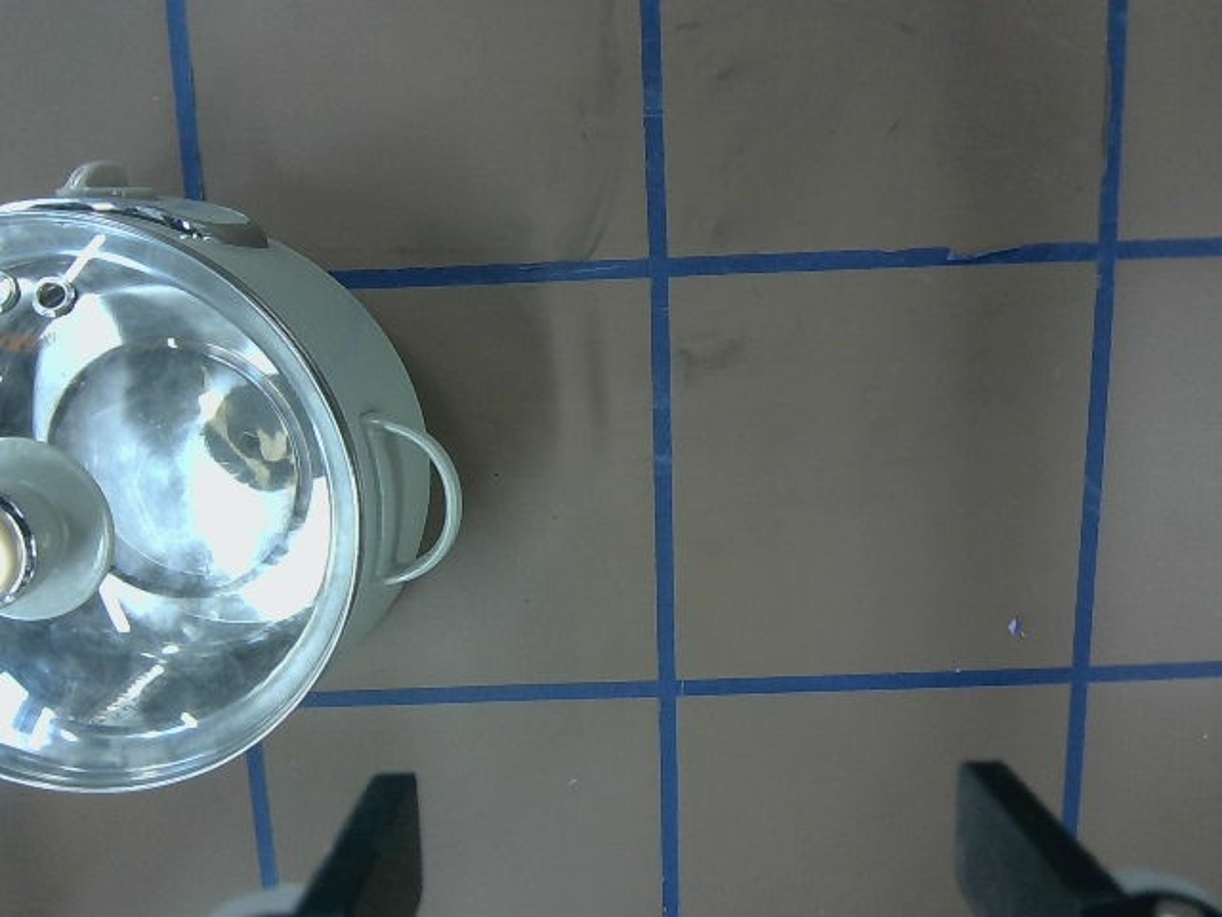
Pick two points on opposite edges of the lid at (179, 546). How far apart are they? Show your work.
Actual size: about 22.7 cm
Opposite edges: (179, 243), (179, 778)
Size in pixels = 778 - 243 = 535 px
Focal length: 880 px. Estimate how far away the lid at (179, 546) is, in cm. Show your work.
Distance from the camera = focal length * actual size / size in pixels = 880 * 22.7 / 535 = 37.3 cm
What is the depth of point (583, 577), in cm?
50.2
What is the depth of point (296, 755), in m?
0.523
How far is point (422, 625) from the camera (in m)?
0.508
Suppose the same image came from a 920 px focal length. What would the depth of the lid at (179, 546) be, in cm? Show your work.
Distance from the camera = focal length * actual size / size in pixels = 920 * 22.7 / 535 = 39.0 cm
